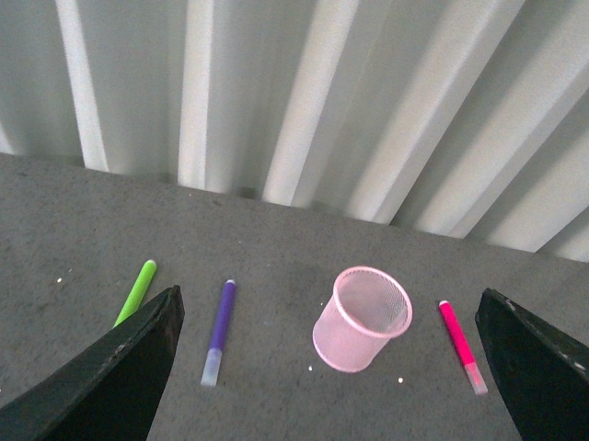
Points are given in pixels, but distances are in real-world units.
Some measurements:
(1) Distance between the spot at pixel (331, 396) and the spot at pixel (159, 165) please
Reply in plain English.
Solution: The vector from the spot at pixel (331, 396) to the spot at pixel (159, 165) has a length of 455mm.
(2) If I'm looking through this camera, how far away is the spot at pixel (159, 165)? Reply in plain English.
Solution: The distance between the lens and the spot at pixel (159, 165) is 625mm.
(3) Tell me how far into the scene the spot at pixel (499, 284) sits, measured from the camera. Reply in plain English.
Solution: Looking through the camera, the spot at pixel (499, 284) is about 625mm away.
(4) Depth estimate for the spot at pixel (235, 233), please. Reply in plain English.
Solution: In camera coordinates, the spot at pixel (235, 233) has a depth of 547mm.
(5) Where along the depth axis is the spot at pixel (191, 200), counting from the camera? Reply in plain English.
Solution: From where the picture was taken, the spot at pixel (191, 200) is about 574mm away.
(6) What's the range from the camera to the spot at pixel (453, 73)? Reply in plain English.
Solution: Relative to the camera, the spot at pixel (453, 73) sits at a depth of 461mm.
(7) I'd like the distance from the camera to the spot at pixel (331, 396). Reply in plain English.
Solution: The spot at pixel (331, 396) is at a depth of 404mm.
